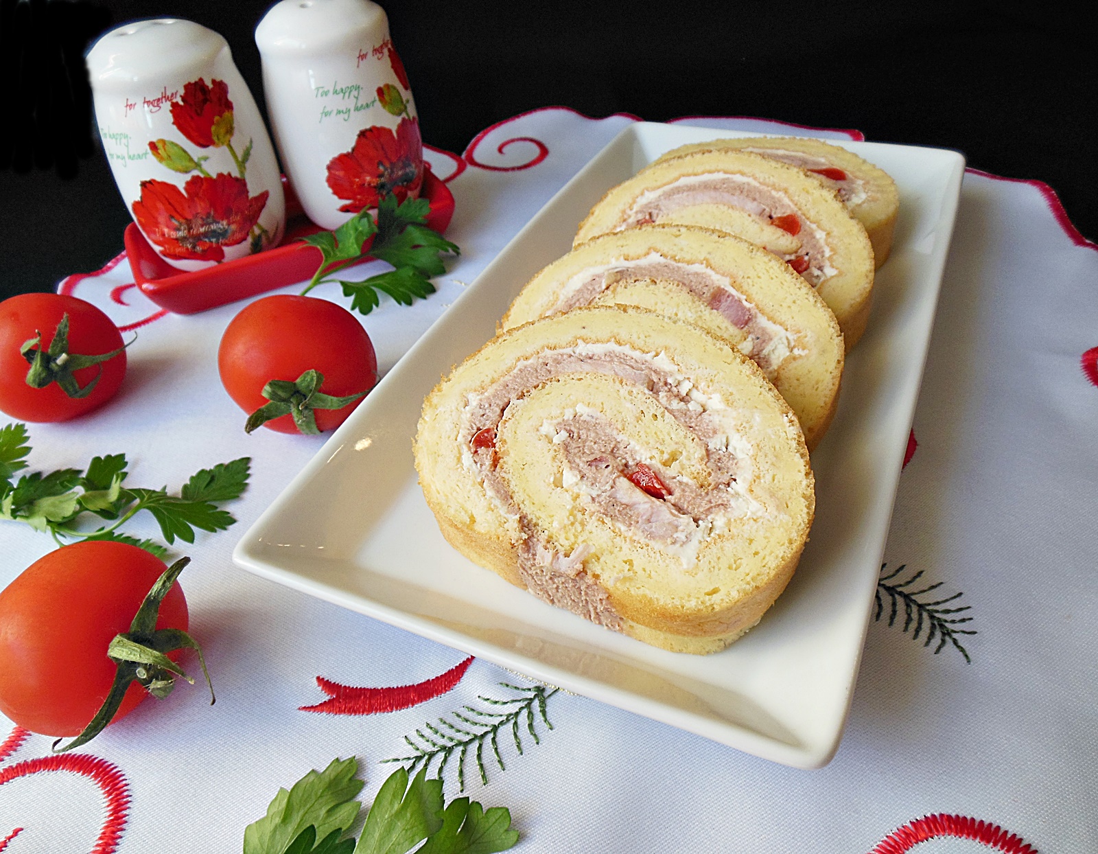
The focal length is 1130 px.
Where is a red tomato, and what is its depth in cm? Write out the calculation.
Position in the image: (296, 353)
Endpoints: (219, 348), (377, 359)
Apparent size = √((377 − 219)² + (359 − 348)²) = 158 px
Real size ≈ 4.4 cm
Depth = focal length × real size / apparent size = 1130 × 4.4 / 158 = 31.5 cm
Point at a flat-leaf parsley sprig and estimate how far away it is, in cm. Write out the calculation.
Position in the image: (384, 819)
Endpoints: (248, 826), (510, 821)
Apparent size = √((510 − 248)² + (826 − 821)²) = 262 px
Real size ≈ 5.3 cm
Depth = focal length × real size / apparent size = 1130 × 5.3 / 262 = 22.9 cm
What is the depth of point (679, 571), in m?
0.246
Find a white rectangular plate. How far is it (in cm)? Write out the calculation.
Position in the image: (503, 622)
Endpoints: (245, 568), (909, 425)
Apparent size = √((909 − 245)² + (568 − 425)²) = 679 px
Real size ≈ 16.1 cm
Depth = focal length × real size / apparent size = 1130 × 16.1 / 679 = 26.8 cm
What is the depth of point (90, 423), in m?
0.340
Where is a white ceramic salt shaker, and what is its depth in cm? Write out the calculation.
Position in the image: (186, 142)
Endpoints: (133, 23), (236, 256)
Apparent size = √((236 − 133)² + (256 − 23)²) = 255 px
Real size ≈ 7.9 cm
Depth = focal length × real size / apparent size = 1130 × 7.9 / 255 = 35.0 cm
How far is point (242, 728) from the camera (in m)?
0.253
